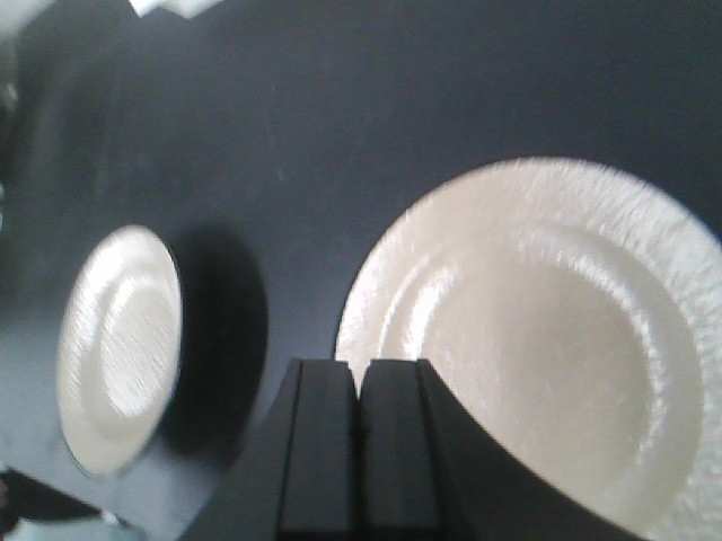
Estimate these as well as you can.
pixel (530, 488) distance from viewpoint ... 2.9 inches
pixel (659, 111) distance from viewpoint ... 11.7 inches
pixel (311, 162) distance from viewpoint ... 18.2 inches
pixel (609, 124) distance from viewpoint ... 12.3 inches
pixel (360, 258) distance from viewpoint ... 16.0 inches
